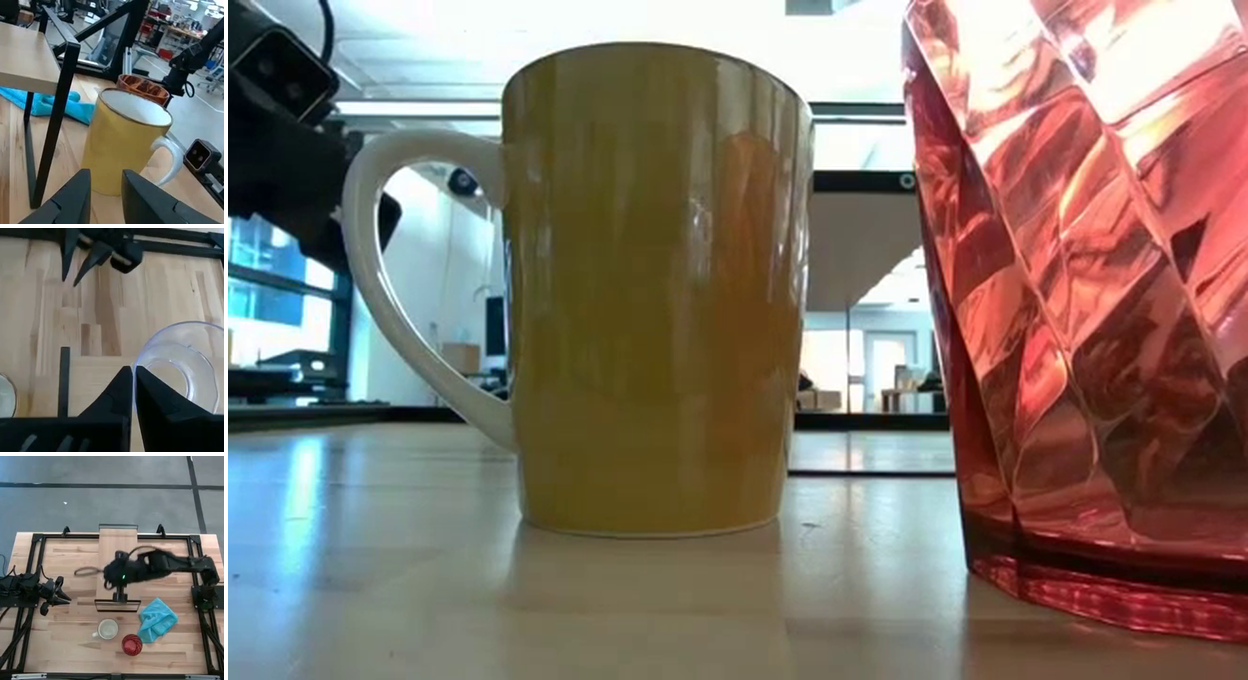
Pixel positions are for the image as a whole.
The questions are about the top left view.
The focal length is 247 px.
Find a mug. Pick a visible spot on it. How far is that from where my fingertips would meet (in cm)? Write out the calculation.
Where the fingertips would meet: at (110, 181), depth: about 11.0 cm
Mug: at (124, 144), depth: about 27.9 cm
Forward = object depth - fingertip depth = 27.9 - 11.0 = 16.9 cm
Right of the fingertips: about 3.1 cm
Down from the fingertips: about -1.2 cm
Total distance = sqrt(forward^2 + right^2 + down^2) = sqrt(16.9^2 + 3.1^2 + (-1.2)^2) = 17.2 cm
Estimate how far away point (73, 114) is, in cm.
47.2
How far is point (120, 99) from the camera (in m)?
0.300
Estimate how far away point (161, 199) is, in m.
0.076
